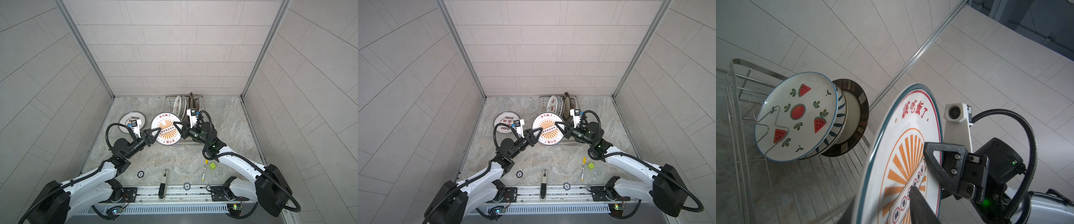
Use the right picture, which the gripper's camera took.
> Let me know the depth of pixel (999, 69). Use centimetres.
approx. 67.6 centimetres
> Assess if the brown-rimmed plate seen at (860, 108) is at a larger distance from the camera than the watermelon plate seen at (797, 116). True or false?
true
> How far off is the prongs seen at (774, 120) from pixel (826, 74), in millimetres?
approx. 340 millimetres
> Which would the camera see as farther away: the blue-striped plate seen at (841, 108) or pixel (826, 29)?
pixel (826, 29)
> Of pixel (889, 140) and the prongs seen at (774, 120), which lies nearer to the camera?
pixel (889, 140)
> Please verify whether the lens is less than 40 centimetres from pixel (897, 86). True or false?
false
